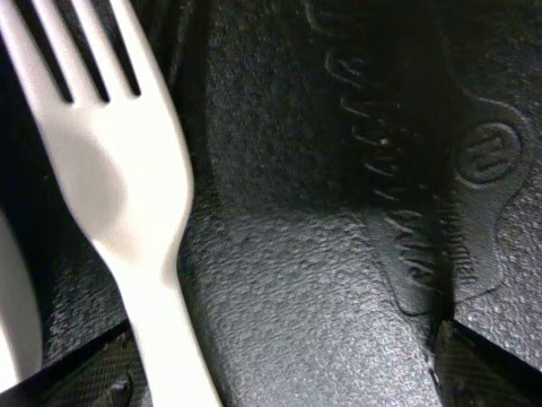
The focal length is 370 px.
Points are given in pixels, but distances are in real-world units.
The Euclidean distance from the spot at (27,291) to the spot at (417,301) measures 9.7 centimetres.
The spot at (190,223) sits 8.7 centimetres from the camera.
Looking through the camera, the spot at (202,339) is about 10.0 centimetres away.
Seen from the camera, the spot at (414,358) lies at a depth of 9.9 centimetres.
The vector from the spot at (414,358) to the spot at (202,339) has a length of 5.8 centimetres.
